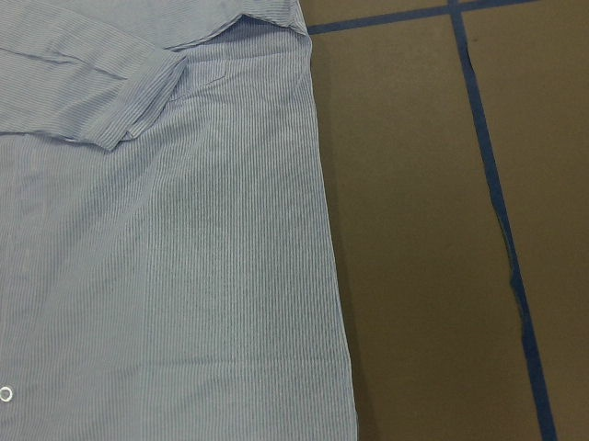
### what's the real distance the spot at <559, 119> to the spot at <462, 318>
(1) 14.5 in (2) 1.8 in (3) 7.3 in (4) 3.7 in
(3)

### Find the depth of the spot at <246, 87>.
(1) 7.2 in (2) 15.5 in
(2)

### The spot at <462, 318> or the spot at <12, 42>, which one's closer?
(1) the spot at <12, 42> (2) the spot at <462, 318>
(2)

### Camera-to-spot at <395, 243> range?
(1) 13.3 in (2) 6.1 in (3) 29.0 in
(1)

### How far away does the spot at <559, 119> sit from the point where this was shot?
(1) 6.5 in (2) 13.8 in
(2)

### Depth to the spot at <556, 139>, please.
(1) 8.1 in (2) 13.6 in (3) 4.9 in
(2)

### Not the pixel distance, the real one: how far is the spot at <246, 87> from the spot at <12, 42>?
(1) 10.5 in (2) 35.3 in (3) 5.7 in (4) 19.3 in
(1)

